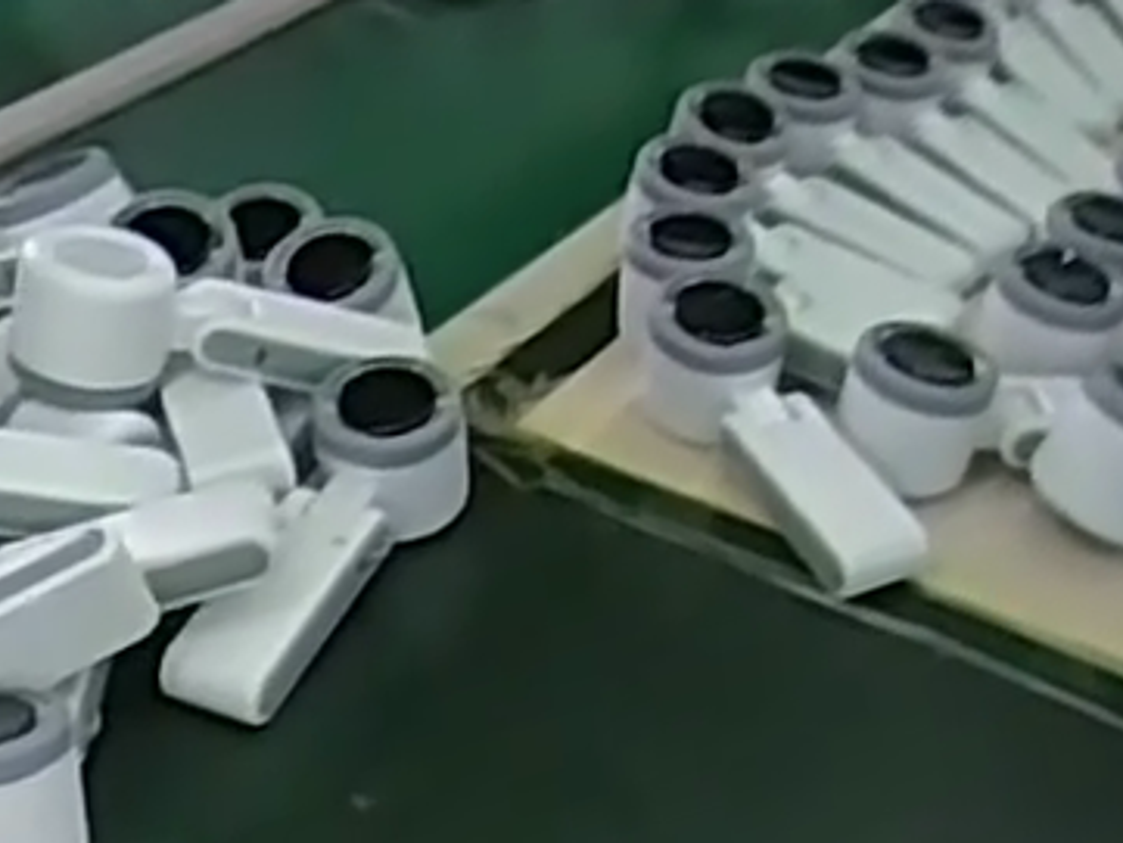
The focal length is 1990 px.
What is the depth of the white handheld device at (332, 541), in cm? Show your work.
Edges: (436, 367), (229, 719)
True size ≈ 15.1 cm
Size in the image = √((436 - 229)² + (719 - 367)²) = 408 px
Distance = focal length · true size / size in the image = 1990 · 15.1 / 408 = 73.6 cm
